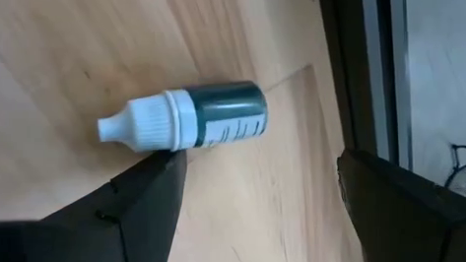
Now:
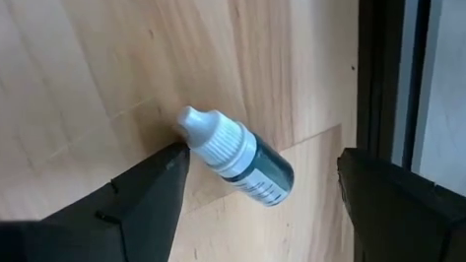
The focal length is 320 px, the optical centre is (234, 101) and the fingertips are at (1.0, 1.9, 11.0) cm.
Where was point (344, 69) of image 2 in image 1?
[302, 1]
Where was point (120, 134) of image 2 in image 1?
[46, 109]
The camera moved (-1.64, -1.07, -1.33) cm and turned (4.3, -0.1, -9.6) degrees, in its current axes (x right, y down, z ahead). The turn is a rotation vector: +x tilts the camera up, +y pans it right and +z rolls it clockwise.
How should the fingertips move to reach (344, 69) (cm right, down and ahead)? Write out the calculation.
Match in image 1: (302, 1)
Lens distortion: small
Without the rotation = (302, 1) rotated by (-4.3, 0.1, 9.6) degrees = (315, 39)
Parallax in y = 39 - 69 = -30 px
Pixels from centre = 39 - 101 = -62 px
Depth = (focal length * move down - pixels from centre * move ahead) / parallax = (320 * (-1.07) - (-62) * (-1.33)) / (-30) = (-342.4 - 82.46) / (-30) = -424.86 / (-30) = 14.2 cm
Right of the camera = (x - centre x) * depth / focal length = (344 - 234) * 14.2 / 320 = 4.9 cm
Down from the camera = (y - centre y) * depth / focal length = (69 - 101) * 14.2 / 320 = -1.4 cm
From the fingertips = (right, down, depth) - fingertips = (4.9, -1.4, 14.2) - (1.0, 1.9, 11.0) = (3.9, -3.3, 3.2) cm
Between the fingers? no
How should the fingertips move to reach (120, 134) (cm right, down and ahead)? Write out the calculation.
Match in image 1: (46, 109)
Lens distortion: small
Without the rotation = (46, 109) rotated by (-4.3, 0.1, 9.6) degrees = (46, 101)
Parallax in x = 46 - 120 = -74 px
Pixels from centre = 46 - 234 = -188 px
Depth = (focal length * move right - pixels from centre * move ahead) / parallax = (320 * (-1.64) - (-188) * (-1.33)) / (-74) = (-524.8 - 250.04) / (-74) = -774.84 / (-74) = 10.5 cm
Right of the camera = (x - centre x) * depth / focal length = (120 - 234) * 10.5 / 320 = -3.7 cm
Down from the camera = (y - centre y) * depth / focal length = (134 - 101) * 10.5 / 320 = 1.1 cm
From the fingertips = (right, down, depth) - fingertips = (-3.7, 1.1, 10.5) - (1.0, 1.9, 11.0) = (-4.7, -0.8, -0.5) cm
Between the fingers? maybe
